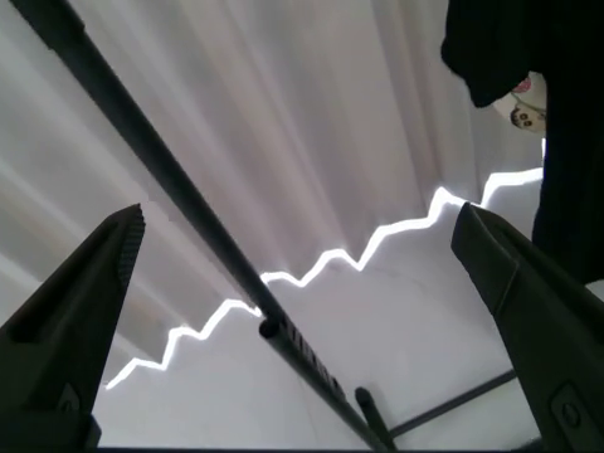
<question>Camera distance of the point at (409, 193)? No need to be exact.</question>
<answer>I'd say 55in.</answer>
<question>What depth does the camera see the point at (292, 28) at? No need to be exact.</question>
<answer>The camera is 36in from the point at (292, 28).</answer>
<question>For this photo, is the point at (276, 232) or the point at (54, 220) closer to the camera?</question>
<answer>That would be the point at (54, 220).</answer>
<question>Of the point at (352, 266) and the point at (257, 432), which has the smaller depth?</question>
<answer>Pretty sure it's the point at (257, 432).</answer>
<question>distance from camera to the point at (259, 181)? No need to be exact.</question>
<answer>47in or so.</answer>
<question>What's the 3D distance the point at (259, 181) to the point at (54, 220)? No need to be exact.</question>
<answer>About 22in apart.</answer>
